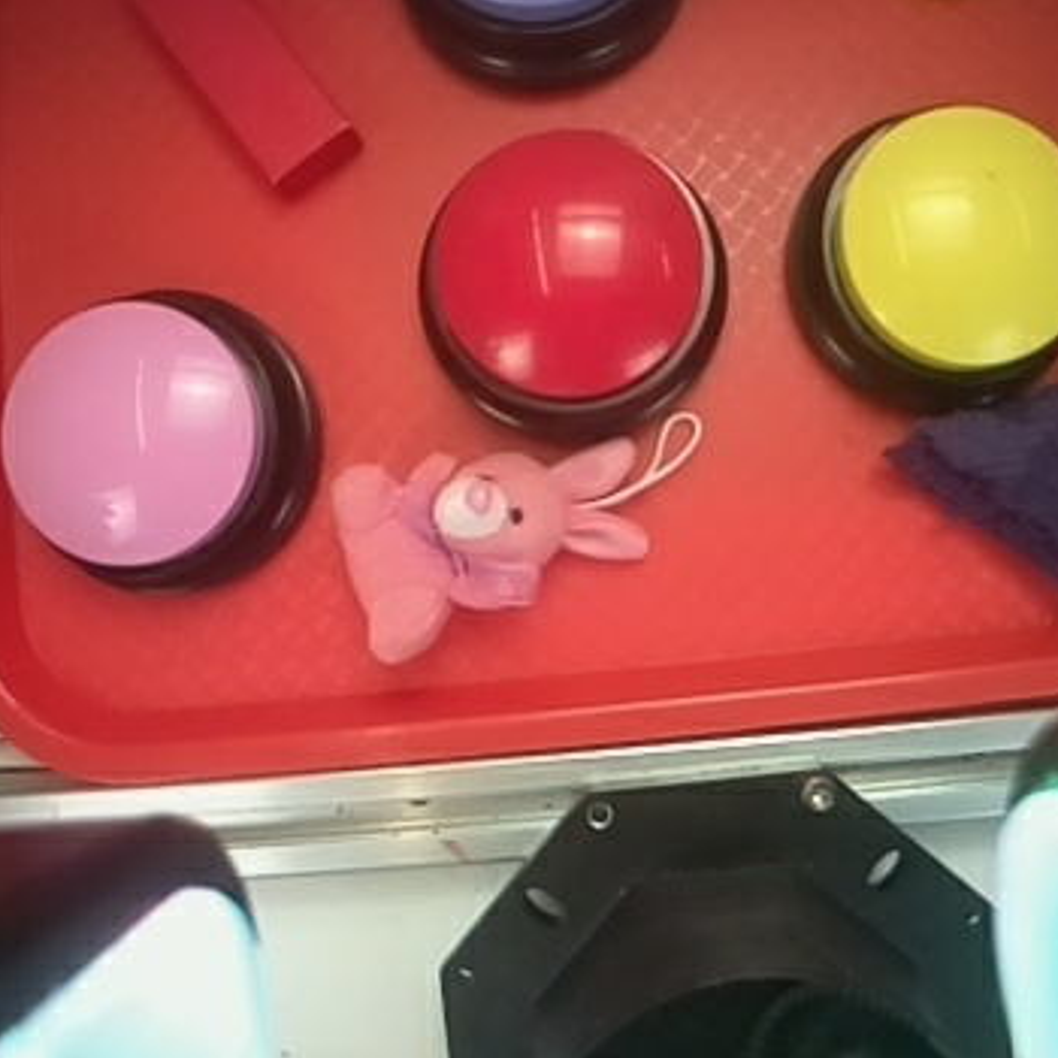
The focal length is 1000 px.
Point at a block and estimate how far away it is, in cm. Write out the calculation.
Pixel: (234, 49)
Opposite edges: (188, 78), (268, 18)
Apparent size = √((268 - 188)² + (78 - 18)²) = 100 px
True size ≈ 2.9 cm
Depth = focal length × true size / apparent size = 1000 × 2.9 / 100 = 29.0 cm
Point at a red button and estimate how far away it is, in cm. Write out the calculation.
Pixel: (569, 258)
Opposite edges: (421, 279), (717, 279)
Apparent size = 717 - 421 = 296 px
True size ≈ 8.0 cm
Depth = focal length × true size / apparent size = 1000 × 8.0 / 296 = 27.0 cm
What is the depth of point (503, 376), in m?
0.263
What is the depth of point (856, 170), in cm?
26.6
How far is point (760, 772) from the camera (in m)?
0.283
